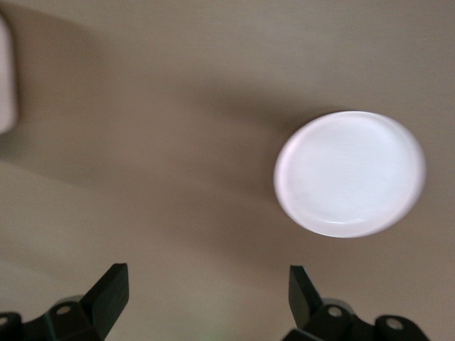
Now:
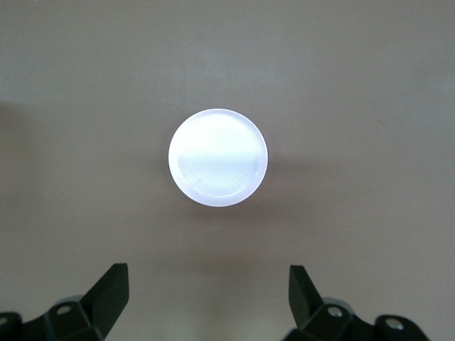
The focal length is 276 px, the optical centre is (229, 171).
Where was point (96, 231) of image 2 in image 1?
[159, 210]
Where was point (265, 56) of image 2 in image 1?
out of view
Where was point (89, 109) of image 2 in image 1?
[191, 61]
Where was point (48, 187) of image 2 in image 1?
[116, 145]
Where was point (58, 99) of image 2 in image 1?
[155, 36]
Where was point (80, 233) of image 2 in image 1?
[141, 206]
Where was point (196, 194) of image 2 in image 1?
[295, 208]
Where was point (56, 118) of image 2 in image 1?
[145, 62]
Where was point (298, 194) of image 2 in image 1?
[425, 247]
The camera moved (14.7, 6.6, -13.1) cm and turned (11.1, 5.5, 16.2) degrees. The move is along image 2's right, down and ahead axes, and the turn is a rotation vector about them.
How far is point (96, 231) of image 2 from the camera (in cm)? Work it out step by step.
Match in image 1: (159, 210)
Lens distortion: small
With the camera's turn undone = (159, 210) rotated by (-11.1, -5.5, -16.2) degrees = (148, 292)
Disparity in y = 292 - 231 = 61 px
Pixels from centre = 292 - 171 = 121 px
Depth = (focal length × move down - pixels from centre × move ahead) / disparity = (276 × 6.6 - 121 × (-13.1)) / 61 = (1821.6 - (-1585.1)) / 61 = 3406.7 / 61 = 55.8 cm
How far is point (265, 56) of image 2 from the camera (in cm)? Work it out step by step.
Match in image 1: out of view, so can't triangulate
Estimated depth ≈ 49.5 cm
